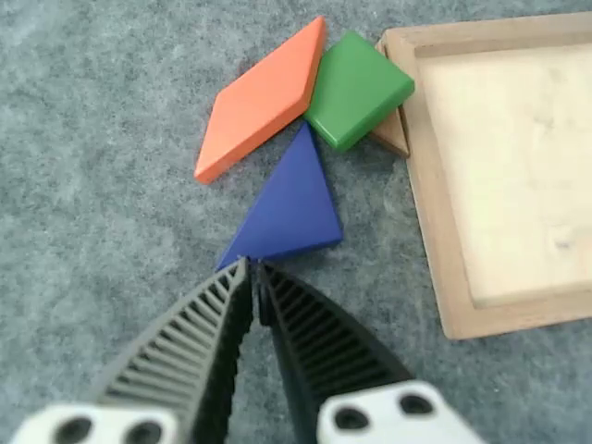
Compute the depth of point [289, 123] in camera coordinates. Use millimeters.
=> It's about 164 millimeters away.
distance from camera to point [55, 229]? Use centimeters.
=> 15.0 centimeters, roughly.
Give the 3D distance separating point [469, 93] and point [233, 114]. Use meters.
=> That's roughly 0.096 meters.
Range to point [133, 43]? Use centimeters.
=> Roughly 16.5 centimeters from the viewpoint.
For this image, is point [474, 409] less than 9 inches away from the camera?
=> yes
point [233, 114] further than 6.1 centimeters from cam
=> yes
